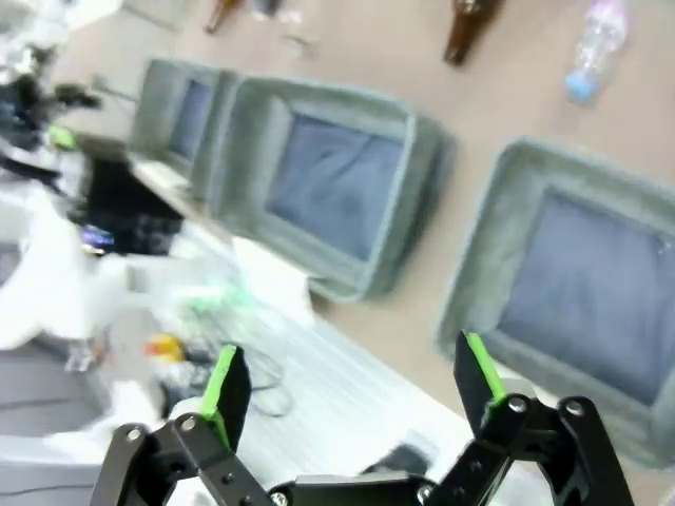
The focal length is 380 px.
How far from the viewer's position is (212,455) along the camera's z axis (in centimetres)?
8.9

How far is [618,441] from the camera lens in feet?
0.835

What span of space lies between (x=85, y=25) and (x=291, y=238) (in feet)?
7.346

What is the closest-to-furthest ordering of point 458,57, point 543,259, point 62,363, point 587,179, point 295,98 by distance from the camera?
point 587,179 → point 543,259 → point 458,57 → point 295,98 → point 62,363

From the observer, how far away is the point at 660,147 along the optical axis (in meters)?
0.289

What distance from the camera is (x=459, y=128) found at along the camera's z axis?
42.7 centimetres

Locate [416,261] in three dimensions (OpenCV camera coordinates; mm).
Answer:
(93, 2, 454)

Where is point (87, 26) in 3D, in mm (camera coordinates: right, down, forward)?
(-1461, -1358, 1600)

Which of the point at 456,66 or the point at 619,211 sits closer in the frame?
the point at 619,211

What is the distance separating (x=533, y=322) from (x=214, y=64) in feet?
2.486

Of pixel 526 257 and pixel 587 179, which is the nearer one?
pixel 587 179

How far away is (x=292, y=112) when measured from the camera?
0.553 metres

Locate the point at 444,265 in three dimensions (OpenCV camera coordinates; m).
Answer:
(0.123, 0.006, 0.434)

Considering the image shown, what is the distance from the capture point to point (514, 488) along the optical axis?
17.97 inches

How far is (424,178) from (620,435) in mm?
333

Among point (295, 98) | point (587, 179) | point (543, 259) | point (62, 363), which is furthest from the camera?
point (62, 363)

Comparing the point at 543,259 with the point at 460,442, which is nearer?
the point at 543,259

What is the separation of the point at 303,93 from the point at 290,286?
25.4 cm

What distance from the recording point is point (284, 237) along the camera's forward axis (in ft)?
1.848

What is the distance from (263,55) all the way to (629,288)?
2.210 ft

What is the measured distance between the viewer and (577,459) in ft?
0.258

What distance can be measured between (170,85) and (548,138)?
72.7 centimetres

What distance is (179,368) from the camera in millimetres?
960
